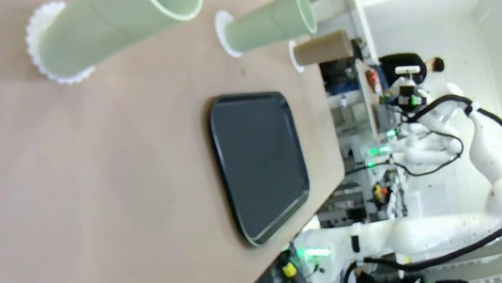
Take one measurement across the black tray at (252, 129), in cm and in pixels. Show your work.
Real size: about 26.1 cm
Edges: (243, 94), (278, 227)
Size in pixels = sqrt((278 - 243)^2 + (227 - 94)^2) = 138 px
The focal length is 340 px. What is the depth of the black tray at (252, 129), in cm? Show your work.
Depth = focal length * real size / size in pixels = 340 * 26.1 / 138 = 64.3 cm
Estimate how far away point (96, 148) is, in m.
0.32
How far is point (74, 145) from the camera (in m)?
0.29
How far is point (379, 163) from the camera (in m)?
2.42
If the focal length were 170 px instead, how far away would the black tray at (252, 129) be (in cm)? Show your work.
Depth = focal length * real size / size in pixels = 170 * 26.1 / 138 = 32.2 cm
